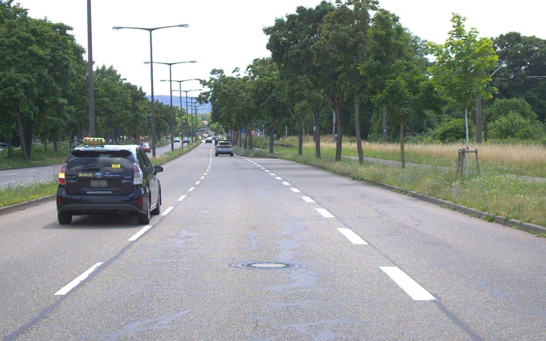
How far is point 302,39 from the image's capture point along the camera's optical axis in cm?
6929

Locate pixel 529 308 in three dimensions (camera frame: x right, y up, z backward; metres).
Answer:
(2.53, -1.36, -9.91)

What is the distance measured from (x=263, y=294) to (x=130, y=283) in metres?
1.65

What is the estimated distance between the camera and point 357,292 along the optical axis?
1078 centimetres

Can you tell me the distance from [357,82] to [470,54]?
75.1 feet

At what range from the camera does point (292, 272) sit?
40.7 ft

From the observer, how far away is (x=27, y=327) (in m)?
8.56

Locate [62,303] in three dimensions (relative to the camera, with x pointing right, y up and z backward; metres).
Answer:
(-2.07, -1.30, -9.80)

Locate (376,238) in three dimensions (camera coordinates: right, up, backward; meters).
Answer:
(1.77, -1.16, -17.12)

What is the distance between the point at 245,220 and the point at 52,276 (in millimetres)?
9069

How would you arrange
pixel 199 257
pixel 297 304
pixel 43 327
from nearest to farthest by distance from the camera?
pixel 43 327
pixel 297 304
pixel 199 257

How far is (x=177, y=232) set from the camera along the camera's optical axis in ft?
57.7

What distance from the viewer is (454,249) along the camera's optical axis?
15516 mm

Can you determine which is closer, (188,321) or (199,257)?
(188,321)

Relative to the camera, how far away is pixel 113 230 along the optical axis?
1809cm

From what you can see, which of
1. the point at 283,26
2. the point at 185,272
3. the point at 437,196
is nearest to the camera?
the point at 185,272

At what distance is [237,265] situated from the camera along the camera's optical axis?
13131 mm

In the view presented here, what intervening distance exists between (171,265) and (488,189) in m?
13.5

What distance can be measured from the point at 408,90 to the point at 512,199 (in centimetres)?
1891

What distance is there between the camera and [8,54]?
252 feet

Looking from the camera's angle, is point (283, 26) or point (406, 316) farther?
point (283, 26)

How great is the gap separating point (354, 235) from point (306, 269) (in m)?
4.87

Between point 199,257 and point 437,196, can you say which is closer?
point 199,257
